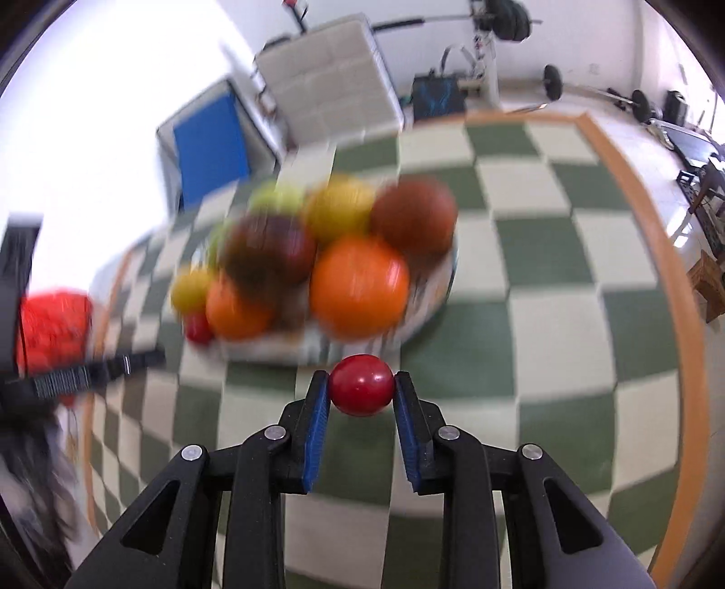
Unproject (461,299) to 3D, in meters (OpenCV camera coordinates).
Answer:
(0.072, -0.006, 0.191)

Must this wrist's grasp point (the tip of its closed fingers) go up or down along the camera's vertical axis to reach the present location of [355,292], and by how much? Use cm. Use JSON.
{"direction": "up", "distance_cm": 4.5}

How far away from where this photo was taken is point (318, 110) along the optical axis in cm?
78.6

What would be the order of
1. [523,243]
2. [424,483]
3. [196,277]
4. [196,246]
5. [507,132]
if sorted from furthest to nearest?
1. [196,246]
2. [507,132]
3. [196,277]
4. [523,243]
5. [424,483]

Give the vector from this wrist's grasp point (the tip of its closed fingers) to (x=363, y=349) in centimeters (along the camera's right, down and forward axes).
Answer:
(0.0, -1.0, 4.5)

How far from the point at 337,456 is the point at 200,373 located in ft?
0.551

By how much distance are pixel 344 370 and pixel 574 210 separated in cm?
23.6

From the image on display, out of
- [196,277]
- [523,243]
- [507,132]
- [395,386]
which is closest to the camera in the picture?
[395,386]

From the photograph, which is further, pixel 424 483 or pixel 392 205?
pixel 392 205

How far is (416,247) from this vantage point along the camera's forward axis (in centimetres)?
16.6

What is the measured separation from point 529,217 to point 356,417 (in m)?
0.212

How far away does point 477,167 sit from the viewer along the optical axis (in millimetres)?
234

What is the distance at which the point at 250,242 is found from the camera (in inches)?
5.85

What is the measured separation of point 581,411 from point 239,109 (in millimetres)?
1128

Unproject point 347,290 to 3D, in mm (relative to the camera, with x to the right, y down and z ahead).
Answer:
(-8, -10, 158)

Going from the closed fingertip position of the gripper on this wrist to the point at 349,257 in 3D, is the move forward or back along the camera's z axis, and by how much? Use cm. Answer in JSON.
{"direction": "forward", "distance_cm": 3.4}

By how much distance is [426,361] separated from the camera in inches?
7.21

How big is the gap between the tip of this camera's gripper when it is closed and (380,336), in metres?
0.048

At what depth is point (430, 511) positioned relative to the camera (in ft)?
0.461

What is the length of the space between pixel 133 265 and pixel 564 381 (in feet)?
2.207

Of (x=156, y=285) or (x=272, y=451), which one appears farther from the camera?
(x=156, y=285)

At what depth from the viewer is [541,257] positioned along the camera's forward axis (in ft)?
0.594

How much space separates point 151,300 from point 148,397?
0.154 meters

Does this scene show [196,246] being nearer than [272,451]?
No

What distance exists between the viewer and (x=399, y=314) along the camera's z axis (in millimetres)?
169

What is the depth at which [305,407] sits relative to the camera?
0.097m

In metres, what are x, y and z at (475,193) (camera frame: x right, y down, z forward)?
(0.104, -0.103, 0.223)
